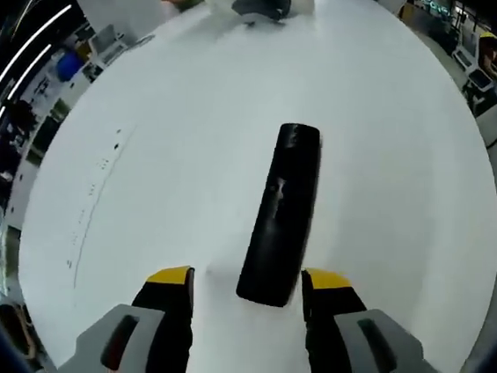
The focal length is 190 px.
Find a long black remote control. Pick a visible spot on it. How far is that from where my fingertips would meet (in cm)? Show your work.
Where the fingertips would meet: pixel (246, 249), depth ≈ 12.4 cm
Long black remote control: pixel (281, 212), depth ≈ 13.5 cm
Ahead = object depth − fingertip depth = 13.5 − 12.4 = 1.1 cm
Right of the fingertips ≈ 2.5 cm
Down from the fingertips ≈ -2.5 cm
Straight-line distance = √(ahead² + right² + down²) = √(1.1² + 2.5² + (-2.5)²) = 3.7 cm
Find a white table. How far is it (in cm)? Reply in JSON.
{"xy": [162, 170], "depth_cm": 19.0}
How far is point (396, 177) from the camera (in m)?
0.138
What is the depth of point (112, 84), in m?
0.370
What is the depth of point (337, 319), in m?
0.051
